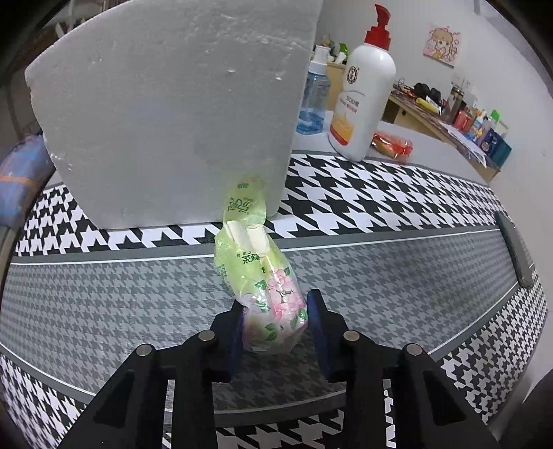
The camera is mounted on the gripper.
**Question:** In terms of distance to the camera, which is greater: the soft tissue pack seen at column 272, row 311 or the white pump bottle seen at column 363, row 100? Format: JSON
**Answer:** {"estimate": "white pump bottle"}

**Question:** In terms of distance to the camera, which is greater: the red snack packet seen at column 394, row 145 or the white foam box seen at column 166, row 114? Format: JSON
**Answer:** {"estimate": "red snack packet"}

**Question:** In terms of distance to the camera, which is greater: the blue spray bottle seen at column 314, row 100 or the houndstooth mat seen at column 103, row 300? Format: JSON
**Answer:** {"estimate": "blue spray bottle"}

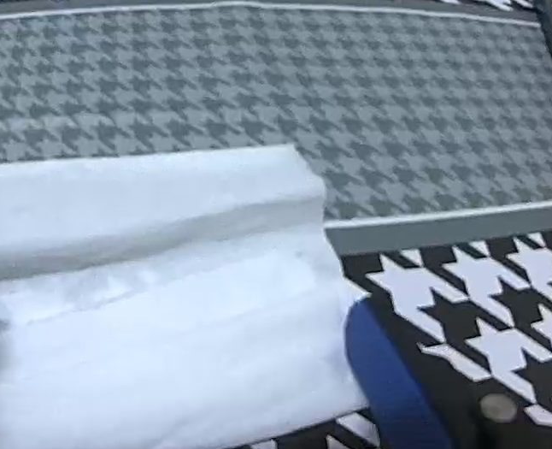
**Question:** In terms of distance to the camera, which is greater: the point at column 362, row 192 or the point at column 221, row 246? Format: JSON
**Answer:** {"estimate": "point at column 362, row 192"}

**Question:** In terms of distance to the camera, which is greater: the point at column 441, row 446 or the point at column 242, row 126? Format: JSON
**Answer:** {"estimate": "point at column 242, row 126"}

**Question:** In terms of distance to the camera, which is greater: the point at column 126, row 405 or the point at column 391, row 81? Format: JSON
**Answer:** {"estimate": "point at column 391, row 81"}

